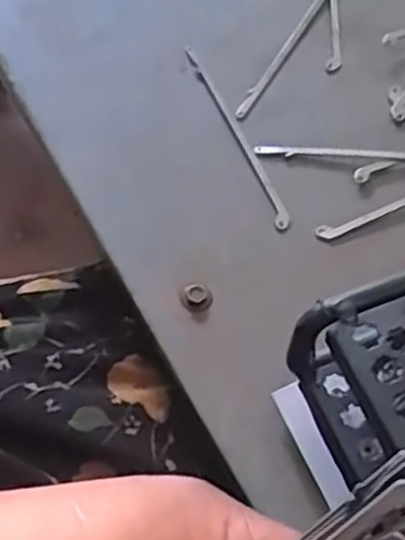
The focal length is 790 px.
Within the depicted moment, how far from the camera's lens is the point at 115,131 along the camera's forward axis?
38.5cm

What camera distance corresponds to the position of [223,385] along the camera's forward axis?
0.316 meters

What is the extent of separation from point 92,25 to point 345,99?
0.133 m

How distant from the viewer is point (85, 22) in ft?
1.357

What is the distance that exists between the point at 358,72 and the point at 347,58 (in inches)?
0.40

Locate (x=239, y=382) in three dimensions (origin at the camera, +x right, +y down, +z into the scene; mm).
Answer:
(15, 45, 315)

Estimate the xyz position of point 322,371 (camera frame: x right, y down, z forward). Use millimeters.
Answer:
(41, 35, 270)

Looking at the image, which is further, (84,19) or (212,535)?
(84,19)

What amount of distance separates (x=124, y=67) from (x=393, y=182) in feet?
0.469

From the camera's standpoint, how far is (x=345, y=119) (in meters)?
0.389

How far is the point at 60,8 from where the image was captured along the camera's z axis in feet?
1.369

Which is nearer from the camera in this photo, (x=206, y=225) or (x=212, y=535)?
(x=212, y=535)

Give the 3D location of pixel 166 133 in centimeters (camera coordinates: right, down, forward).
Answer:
(-1.8, -6.5, 38.7)

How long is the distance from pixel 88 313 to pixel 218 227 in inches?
3.02

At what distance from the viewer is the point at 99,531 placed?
17.1cm

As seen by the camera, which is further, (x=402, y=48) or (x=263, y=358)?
(x=402, y=48)

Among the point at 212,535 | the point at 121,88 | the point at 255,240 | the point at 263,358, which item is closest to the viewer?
the point at 212,535

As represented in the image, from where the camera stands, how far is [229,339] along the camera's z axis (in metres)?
0.330

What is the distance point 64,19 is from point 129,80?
5.1 cm

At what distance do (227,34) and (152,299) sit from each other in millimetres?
153

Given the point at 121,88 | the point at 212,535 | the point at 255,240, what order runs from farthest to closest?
1. the point at 121,88
2. the point at 255,240
3. the point at 212,535

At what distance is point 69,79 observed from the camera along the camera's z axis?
0.399 meters

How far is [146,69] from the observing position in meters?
0.401
